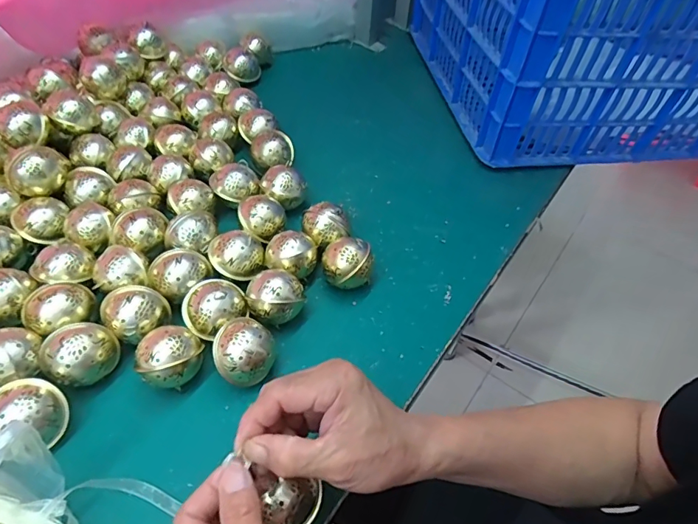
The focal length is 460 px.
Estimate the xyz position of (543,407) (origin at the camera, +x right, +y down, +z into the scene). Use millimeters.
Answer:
(173, 130, 414)

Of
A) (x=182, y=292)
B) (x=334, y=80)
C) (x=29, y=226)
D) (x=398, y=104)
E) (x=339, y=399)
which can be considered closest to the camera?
(x=339, y=399)

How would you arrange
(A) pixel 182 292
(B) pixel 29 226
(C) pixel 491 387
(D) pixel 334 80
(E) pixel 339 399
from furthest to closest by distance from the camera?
(C) pixel 491 387, (D) pixel 334 80, (B) pixel 29 226, (A) pixel 182 292, (E) pixel 339 399

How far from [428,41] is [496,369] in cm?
90.6

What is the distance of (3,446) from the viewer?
0.296 meters

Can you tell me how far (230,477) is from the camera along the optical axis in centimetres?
29.6

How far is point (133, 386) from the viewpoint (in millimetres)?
443

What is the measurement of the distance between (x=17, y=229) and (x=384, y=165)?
47.2 centimetres

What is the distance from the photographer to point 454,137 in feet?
2.460

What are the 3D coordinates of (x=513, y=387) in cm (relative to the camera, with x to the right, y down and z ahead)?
(47.6, 36.3, 134.0)

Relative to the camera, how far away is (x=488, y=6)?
74.4 cm

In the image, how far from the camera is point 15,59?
0.797m

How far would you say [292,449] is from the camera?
0.297m

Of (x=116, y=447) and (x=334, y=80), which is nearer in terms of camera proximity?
(x=116, y=447)

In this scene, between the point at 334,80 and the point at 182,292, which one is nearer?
the point at 182,292

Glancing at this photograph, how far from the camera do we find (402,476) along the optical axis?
0.318 m

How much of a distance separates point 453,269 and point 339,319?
0.508 feet

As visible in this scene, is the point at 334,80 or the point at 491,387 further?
the point at 491,387

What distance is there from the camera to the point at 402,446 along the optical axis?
1.034ft

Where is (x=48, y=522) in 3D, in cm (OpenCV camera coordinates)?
(-21.8, 18.9, 33.7)

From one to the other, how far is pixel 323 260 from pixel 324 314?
0.058m

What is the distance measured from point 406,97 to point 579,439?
0.670 meters

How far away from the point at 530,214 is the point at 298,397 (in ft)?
1.482
